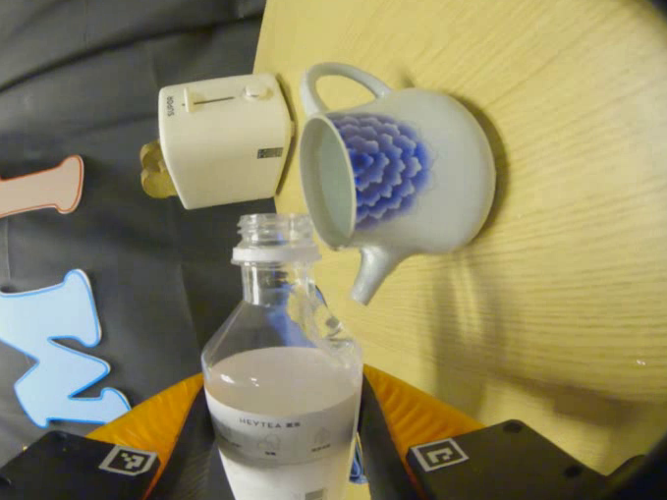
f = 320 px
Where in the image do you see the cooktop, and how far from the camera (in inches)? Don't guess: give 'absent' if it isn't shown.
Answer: absent
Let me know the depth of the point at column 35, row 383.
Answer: 13.8 inches
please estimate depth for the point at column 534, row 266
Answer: 4.6 inches
